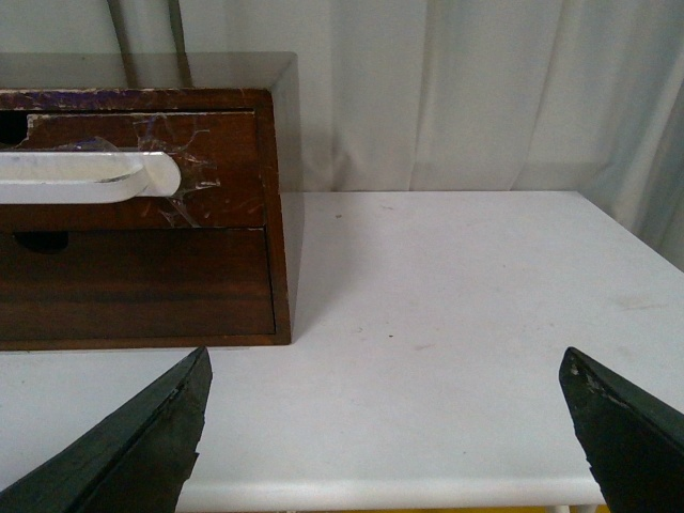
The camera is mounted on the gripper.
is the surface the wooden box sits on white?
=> yes, the surface under the wooden box is white.
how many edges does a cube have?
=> a cube has 12 edges.
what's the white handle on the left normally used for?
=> pulling a drawer open
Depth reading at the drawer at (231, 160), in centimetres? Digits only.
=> 28.1
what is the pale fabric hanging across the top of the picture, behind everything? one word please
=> curtain
